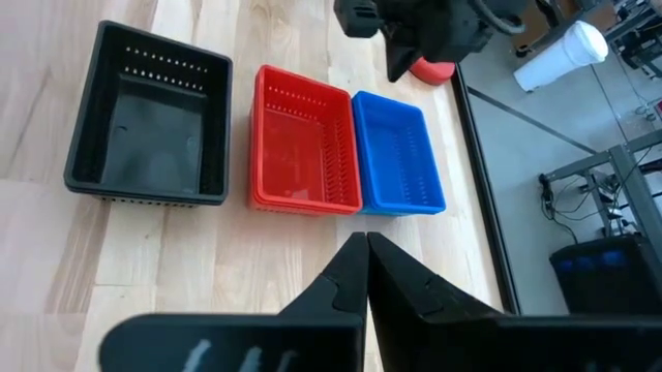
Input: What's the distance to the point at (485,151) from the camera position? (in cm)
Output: approx. 234.0 cm
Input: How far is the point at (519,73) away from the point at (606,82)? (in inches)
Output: approx. 103.9 in
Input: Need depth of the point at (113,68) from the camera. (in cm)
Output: approx. 30.6 cm
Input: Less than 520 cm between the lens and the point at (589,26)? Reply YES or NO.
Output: YES
